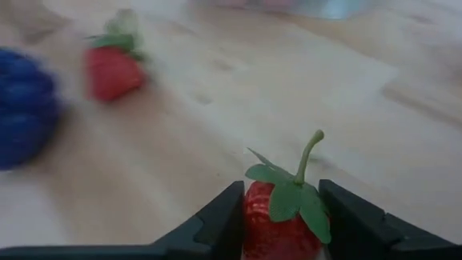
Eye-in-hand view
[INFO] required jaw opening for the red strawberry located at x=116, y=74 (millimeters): 29
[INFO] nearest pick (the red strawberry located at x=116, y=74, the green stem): green stem
